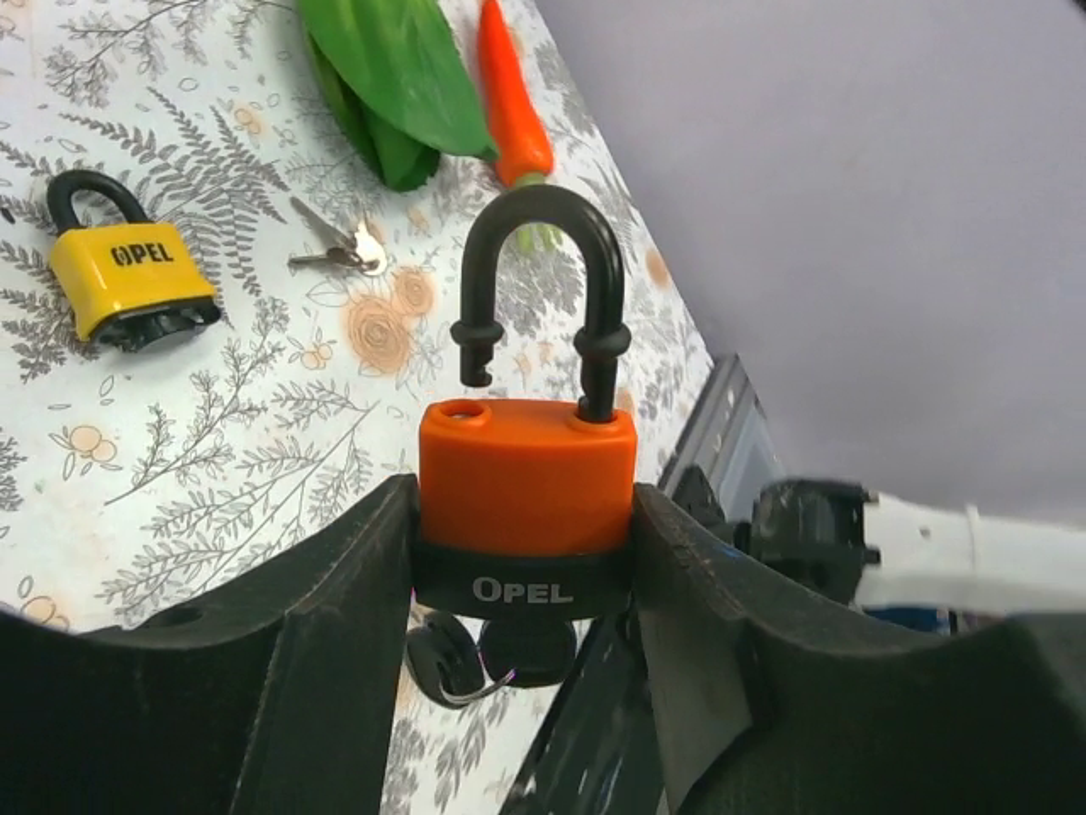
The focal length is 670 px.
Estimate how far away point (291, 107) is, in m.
0.35
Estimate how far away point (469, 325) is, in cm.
12.7
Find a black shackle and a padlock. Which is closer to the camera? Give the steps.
Black shackle: pixel (518, 207), depth ~ 11.6 cm
Padlock: pixel (129, 279), depth ~ 23.9 cm
Depths: 11.6 < 23.9
Closer: black shackle
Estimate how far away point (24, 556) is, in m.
0.22
